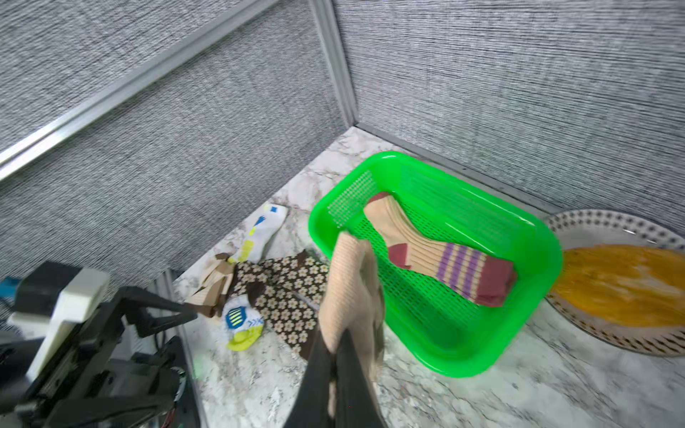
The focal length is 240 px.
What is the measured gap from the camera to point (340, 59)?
0.713 m

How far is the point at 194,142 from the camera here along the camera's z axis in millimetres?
613

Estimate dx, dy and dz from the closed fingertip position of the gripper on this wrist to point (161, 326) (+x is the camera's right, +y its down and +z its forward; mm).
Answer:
(-216, 88, 204)

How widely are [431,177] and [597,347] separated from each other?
32.8cm

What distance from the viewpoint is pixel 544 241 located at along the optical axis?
345 mm

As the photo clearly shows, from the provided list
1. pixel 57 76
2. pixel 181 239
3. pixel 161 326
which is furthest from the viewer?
pixel 181 239

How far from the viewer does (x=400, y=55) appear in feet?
1.862

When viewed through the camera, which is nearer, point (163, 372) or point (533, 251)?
point (533, 251)

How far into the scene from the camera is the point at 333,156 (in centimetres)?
76.9

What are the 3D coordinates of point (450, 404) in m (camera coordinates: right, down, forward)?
(0.172, 0.269, 0.351)

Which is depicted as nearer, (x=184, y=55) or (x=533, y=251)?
(x=533, y=251)

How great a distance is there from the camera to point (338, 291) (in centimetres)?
8.9

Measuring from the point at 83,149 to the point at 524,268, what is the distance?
2.820 feet

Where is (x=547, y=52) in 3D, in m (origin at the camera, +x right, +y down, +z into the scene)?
(0.322, -0.217, 0.359)

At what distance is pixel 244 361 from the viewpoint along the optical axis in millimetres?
484

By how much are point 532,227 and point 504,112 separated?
21.9 centimetres

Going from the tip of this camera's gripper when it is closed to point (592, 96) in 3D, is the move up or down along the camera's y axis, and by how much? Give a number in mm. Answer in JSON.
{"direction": "up", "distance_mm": 200}

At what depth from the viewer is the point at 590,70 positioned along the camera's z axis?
1.093 feet

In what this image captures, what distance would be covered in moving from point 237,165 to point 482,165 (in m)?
0.645

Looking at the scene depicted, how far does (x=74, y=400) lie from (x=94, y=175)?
49.8 centimetres

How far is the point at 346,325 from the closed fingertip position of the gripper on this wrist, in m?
0.015

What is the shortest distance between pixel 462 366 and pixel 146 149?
0.724m

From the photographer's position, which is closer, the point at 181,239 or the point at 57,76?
the point at 57,76

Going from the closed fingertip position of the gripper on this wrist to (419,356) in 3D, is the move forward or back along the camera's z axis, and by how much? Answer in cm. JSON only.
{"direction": "forward", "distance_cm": 21.9}

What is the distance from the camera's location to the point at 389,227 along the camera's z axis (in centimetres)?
51.5

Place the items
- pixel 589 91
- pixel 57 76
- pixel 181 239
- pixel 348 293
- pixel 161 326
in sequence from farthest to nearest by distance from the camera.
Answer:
pixel 181 239 > pixel 57 76 > pixel 589 91 > pixel 161 326 > pixel 348 293

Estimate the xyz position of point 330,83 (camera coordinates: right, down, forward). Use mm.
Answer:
(-8, -371, 768)
